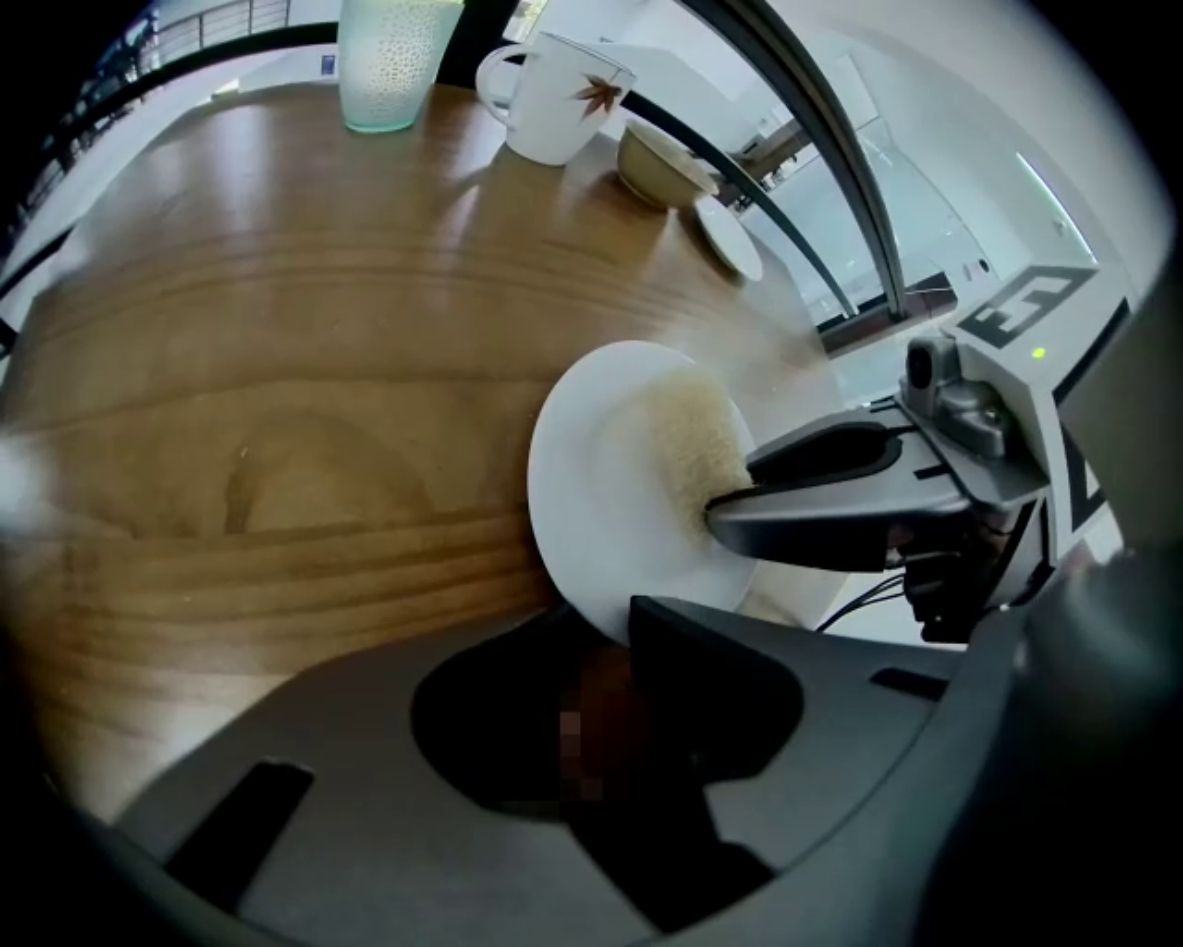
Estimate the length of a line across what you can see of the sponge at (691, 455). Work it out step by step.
True size ≈ 4.1 cm
Endpoints: (659, 465), (739, 443)
Size in pixels = √((739 - 659)² + (465 - 443)²) = 83 px
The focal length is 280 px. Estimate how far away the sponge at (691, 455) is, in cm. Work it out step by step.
Distance = focal length × true size / size in pixels = 280 × 4.1 / 83 = 13.8 cm
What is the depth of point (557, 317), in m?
0.129
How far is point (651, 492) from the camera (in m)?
0.128
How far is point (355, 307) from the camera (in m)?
0.082
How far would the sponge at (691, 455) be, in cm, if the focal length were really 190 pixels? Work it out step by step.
Distance = focal length × true size / size in pixels = 190 × 4.1 / 83 = 9.4 cm
